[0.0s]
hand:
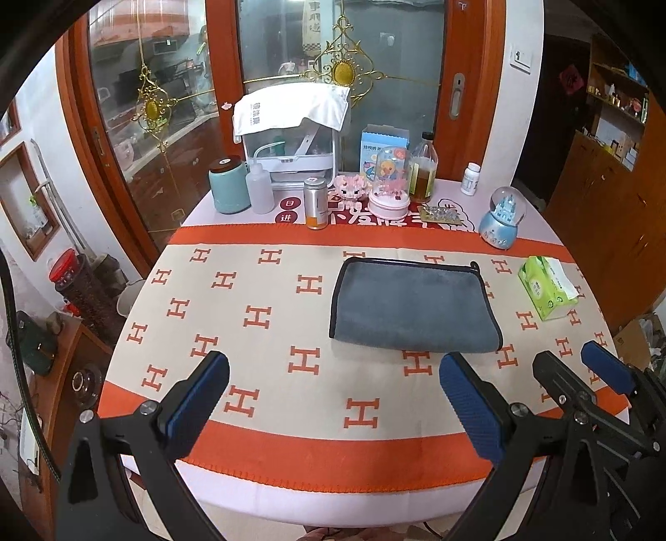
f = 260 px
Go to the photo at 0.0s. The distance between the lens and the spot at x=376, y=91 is 23.7 inches.
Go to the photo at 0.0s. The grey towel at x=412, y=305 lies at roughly 16.7 inches from the camera.
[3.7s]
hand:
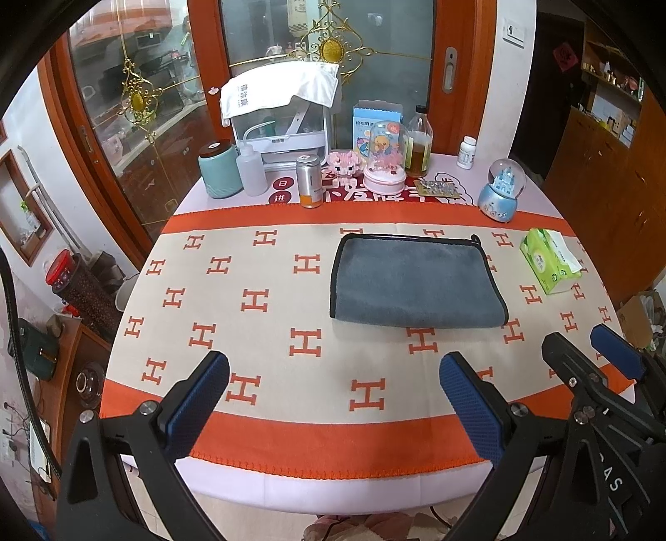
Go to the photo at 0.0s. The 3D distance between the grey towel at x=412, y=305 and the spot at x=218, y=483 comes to 16.5 inches.
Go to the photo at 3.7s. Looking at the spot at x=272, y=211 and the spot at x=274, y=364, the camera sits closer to the spot at x=274, y=364.
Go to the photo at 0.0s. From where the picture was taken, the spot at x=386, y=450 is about 11.1 inches away.
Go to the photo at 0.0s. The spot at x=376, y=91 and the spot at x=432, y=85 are 7.1 inches apart.
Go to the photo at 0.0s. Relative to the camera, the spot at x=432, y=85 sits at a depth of 22.1 inches.
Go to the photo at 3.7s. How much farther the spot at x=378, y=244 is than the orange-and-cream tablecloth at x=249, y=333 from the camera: 3.3 inches.
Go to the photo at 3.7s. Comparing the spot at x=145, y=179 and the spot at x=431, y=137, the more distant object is the spot at x=145, y=179.
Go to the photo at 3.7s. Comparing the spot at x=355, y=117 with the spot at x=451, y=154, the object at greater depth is the spot at x=451, y=154.
